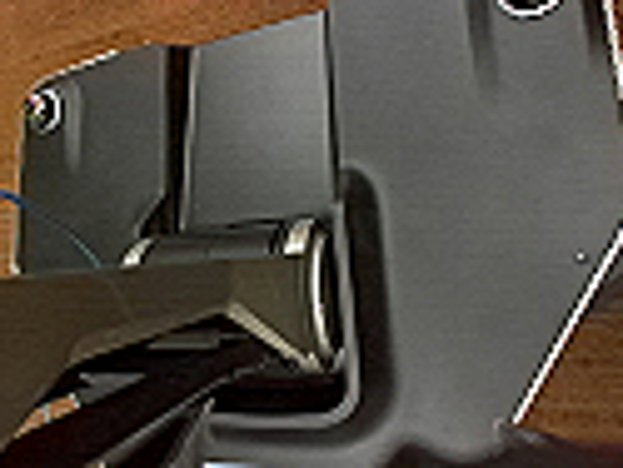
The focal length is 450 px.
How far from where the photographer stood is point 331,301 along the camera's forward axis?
1.181 ft

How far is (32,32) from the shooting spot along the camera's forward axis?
892 mm

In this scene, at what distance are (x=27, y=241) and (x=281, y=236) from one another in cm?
38.6

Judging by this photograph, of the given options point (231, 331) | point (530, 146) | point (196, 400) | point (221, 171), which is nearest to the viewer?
point (196, 400)

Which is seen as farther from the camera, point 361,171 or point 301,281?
point 361,171

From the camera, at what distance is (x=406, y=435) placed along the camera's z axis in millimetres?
376

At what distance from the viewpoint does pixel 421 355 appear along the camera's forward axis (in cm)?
37.7

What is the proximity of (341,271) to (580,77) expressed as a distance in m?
0.25

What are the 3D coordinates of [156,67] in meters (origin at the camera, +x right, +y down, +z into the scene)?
(-0.177, -0.192, 0.506)

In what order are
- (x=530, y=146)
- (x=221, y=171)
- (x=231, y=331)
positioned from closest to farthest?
(x=231, y=331)
(x=530, y=146)
(x=221, y=171)

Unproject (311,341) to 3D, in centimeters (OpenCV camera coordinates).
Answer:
(0.0, 7.7, 32.5)

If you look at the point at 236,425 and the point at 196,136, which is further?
the point at 196,136

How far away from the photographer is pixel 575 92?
37.4 cm

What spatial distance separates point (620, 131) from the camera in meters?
0.36

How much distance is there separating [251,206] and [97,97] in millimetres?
246

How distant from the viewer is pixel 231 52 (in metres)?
0.52

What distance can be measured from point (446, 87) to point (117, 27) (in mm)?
697

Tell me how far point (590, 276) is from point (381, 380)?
180 mm

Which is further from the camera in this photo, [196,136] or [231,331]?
[196,136]

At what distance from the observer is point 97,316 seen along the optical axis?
0.495ft

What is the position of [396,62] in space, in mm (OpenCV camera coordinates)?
(77, -157, 417)

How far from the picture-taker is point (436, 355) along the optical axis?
14.78 inches

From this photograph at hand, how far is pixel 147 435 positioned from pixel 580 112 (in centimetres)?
38.7
